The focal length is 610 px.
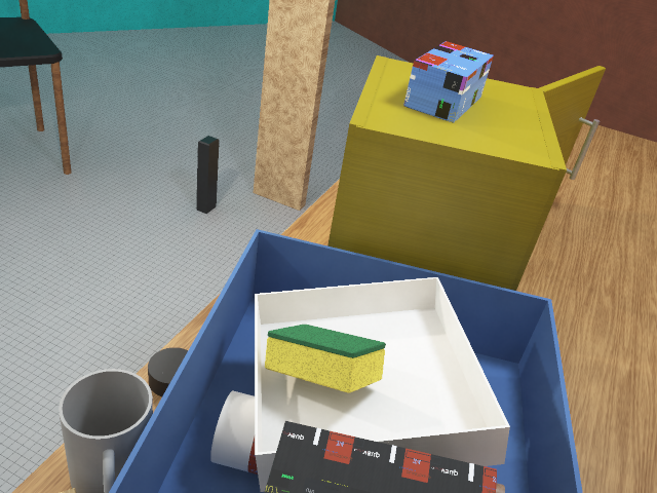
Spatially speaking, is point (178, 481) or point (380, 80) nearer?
point (178, 481)

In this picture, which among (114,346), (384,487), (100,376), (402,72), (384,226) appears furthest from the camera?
(114,346)

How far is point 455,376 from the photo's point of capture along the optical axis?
2.180 feet

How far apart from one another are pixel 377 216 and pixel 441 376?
0.233m

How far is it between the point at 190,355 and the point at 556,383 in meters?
0.403

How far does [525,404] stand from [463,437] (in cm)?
28.1

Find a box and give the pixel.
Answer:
(448,81)

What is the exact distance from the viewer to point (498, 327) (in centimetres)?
83.3

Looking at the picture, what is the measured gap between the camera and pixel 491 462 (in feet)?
1.844

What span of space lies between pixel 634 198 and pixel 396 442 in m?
1.054

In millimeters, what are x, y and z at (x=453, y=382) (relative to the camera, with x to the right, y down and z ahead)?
(134, 146, 656)

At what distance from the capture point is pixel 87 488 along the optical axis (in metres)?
0.592

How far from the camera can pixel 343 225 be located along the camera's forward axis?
818mm

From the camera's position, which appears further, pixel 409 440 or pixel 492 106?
pixel 492 106

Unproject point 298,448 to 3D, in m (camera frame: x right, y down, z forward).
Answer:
(-0.024, 0.159, 0.482)

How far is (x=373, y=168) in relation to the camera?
2.506 ft

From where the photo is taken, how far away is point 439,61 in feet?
2.585

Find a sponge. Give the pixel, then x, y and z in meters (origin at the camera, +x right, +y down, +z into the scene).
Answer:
(325, 356), at (-0.003, 0.108, 0.602)

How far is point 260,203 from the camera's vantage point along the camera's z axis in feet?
7.711

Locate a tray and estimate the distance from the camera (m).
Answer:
[409,387], 0.652 m
